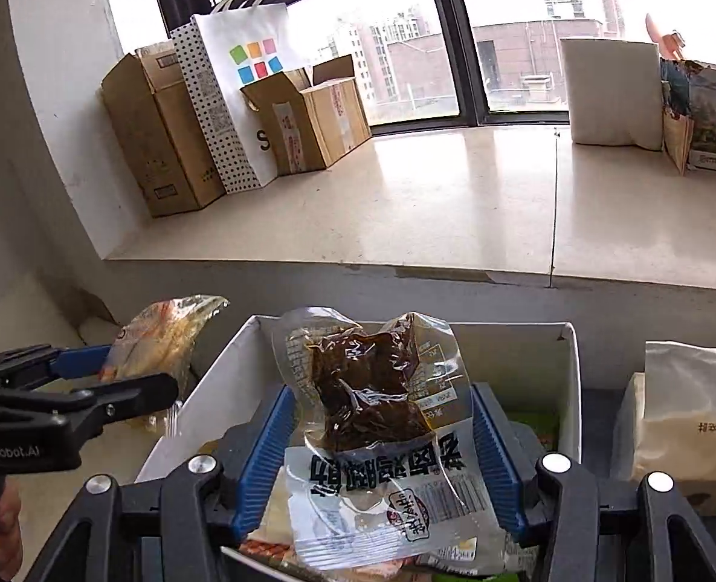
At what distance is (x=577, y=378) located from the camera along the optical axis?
0.650ft

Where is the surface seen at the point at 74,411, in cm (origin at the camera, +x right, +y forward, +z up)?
(-11.4, 11.0, -4.7)

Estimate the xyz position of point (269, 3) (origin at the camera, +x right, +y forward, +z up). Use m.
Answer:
(-0.233, 0.713, 0.726)

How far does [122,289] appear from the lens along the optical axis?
0.77 meters

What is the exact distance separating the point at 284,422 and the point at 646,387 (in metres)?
0.23

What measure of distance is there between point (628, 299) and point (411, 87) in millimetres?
726

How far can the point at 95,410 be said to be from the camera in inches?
4.67

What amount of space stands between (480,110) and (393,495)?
0.80 meters

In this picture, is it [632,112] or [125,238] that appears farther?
[125,238]

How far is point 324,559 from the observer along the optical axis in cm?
8.7

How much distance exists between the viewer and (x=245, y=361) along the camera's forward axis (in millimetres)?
345

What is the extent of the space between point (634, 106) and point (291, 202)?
1.904 ft

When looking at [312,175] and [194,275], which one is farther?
[312,175]

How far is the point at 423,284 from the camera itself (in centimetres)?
33.8

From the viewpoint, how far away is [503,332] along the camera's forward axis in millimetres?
258

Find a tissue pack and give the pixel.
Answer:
[703, 434]

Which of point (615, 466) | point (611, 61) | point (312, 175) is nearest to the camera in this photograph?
point (615, 466)

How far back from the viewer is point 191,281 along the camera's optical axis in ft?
1.82
